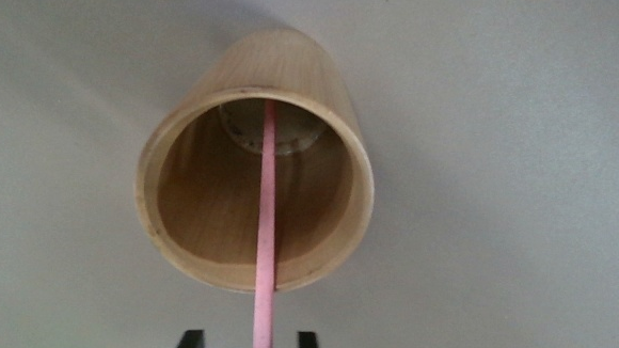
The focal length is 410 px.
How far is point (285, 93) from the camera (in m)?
0.12
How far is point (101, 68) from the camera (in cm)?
23.8
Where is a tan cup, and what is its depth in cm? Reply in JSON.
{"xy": [197, 185], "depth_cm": 18.8}
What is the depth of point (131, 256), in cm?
30.9
